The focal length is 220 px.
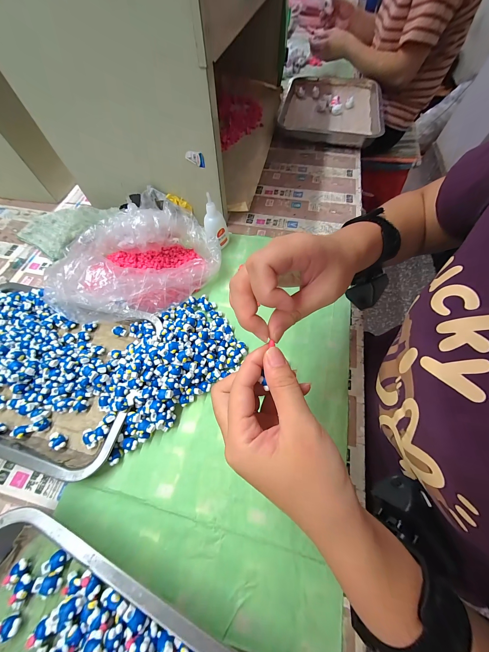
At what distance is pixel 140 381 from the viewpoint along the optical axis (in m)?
0.272

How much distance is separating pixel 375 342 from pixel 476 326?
223 millimetres

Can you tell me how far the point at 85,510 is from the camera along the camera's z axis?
241mm

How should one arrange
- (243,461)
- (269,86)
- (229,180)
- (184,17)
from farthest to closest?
1. (269,86)
2. (229,180)
3. (184,17)
4. (243,461)

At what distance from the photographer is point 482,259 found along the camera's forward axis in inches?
6.63

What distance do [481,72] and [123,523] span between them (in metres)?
2.020

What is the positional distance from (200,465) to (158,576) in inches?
3.84

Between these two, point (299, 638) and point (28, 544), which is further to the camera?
point (28, 544)

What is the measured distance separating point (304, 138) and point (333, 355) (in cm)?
52.0

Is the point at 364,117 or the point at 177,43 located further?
the point at 364,117

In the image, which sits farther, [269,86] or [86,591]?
[269,86]

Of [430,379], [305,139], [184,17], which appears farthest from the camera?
[305,139]

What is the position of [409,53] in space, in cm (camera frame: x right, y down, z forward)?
(38.3, -63.4, 51.9)

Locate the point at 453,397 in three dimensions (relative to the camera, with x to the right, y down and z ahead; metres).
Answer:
(0.140, 0.048, 0.150)

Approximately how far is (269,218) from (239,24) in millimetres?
642

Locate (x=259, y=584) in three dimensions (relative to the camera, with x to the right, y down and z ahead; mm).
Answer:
(14, 244, 211)

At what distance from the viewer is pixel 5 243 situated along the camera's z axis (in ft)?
1.445

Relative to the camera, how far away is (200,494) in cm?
24.3

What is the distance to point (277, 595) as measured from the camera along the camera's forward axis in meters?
0.206

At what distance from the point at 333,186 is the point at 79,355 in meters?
0.556

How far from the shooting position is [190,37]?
0.237 metres

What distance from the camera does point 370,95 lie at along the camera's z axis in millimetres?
563

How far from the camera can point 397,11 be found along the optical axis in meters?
0.503
